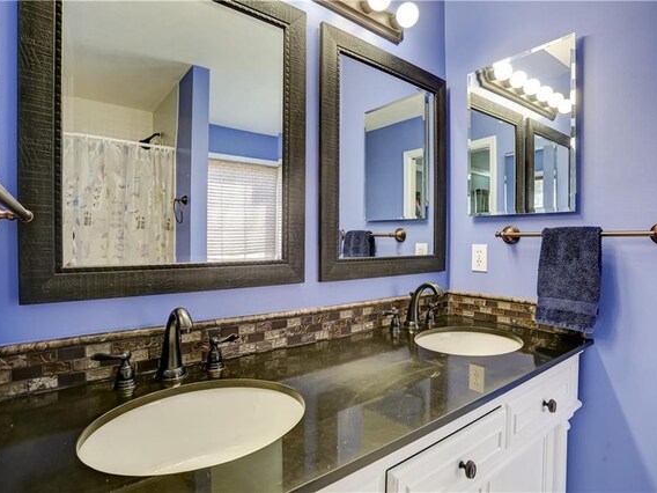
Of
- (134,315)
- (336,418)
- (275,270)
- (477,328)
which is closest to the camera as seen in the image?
(336,418)

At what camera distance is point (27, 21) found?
817 millimetres

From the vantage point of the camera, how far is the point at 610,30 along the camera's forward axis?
132 centimetres

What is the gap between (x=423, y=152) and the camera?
1733 mm

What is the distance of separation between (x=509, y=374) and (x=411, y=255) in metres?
0.72

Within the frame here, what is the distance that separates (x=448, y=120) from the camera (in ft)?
5.93

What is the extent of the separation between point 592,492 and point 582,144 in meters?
1.29

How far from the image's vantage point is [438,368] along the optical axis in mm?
1050

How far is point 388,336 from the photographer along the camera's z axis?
4.58 feet

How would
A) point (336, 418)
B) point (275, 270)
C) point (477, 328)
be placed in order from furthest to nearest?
point (477, 328)
point (275, 270)
point (336, 418)

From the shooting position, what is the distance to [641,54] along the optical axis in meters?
1.25

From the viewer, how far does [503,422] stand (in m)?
0.98

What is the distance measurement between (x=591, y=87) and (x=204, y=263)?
1.50 metres

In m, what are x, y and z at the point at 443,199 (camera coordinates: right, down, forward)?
(0.56, -0.23, 1.79)

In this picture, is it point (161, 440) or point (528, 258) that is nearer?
point (161, 440)

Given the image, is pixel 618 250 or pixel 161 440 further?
pixel 618 250

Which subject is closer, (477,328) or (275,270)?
(275,270)

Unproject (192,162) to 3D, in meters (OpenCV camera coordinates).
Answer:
(-0.40, -0.24, 1.08)

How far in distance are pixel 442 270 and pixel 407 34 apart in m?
1.09

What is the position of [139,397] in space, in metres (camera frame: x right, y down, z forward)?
(-0.42, 0.33, 0.82)

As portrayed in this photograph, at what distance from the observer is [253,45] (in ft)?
3.87

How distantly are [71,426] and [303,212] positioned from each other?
33.0 inches

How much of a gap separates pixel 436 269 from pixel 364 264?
48 cm
